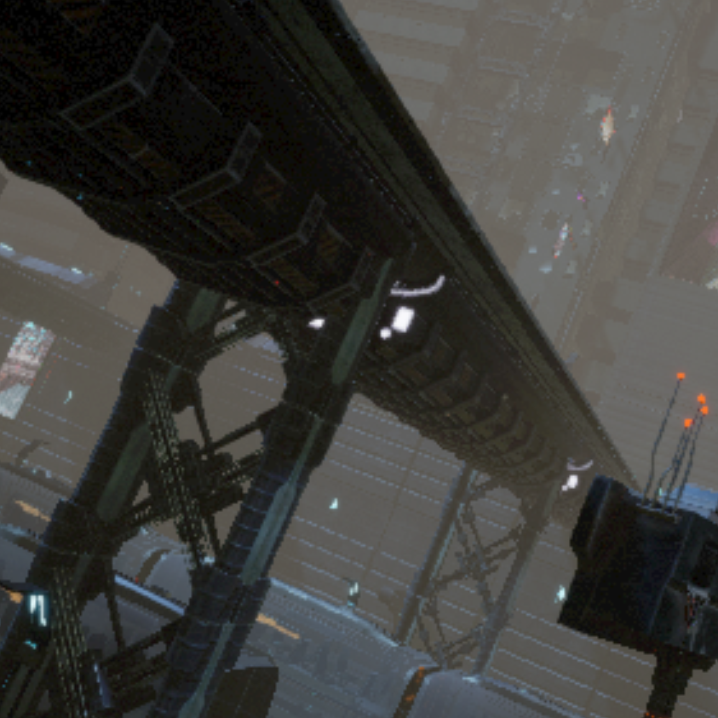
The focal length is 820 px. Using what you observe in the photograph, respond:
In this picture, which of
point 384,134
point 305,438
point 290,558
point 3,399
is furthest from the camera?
point 3,399

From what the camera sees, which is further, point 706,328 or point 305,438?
point 706,328

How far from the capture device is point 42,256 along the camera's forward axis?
73446 mm

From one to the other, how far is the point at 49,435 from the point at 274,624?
31.9m

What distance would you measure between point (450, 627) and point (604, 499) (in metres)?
30.8

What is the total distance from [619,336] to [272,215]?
45928 millimetres

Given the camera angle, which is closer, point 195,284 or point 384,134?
point 384,134

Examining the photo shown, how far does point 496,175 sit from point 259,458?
1929 inches

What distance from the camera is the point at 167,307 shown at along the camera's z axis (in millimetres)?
12915

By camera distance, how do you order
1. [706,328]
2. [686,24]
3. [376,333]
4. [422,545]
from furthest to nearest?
[686,24], [706,328], [422,545], [376,333]

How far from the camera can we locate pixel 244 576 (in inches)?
446

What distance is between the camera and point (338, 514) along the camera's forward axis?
4085 centimetres

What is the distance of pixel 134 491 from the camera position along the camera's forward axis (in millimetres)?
13139

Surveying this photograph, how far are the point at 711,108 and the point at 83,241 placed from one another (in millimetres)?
48534

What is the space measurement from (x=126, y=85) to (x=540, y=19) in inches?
2249

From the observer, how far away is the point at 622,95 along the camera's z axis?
55.5 m

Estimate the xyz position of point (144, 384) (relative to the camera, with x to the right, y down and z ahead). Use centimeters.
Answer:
(-291, 42, 1259)

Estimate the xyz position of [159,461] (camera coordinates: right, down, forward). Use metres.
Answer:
(-2.61, 1.46, 12.05)

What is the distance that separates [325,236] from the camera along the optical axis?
10.1m

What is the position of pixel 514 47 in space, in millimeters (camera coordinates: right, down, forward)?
(12105, -23351, 62357)

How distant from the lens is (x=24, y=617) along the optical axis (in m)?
12.2

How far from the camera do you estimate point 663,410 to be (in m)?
46.0

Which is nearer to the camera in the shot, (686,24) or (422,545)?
(422,545)
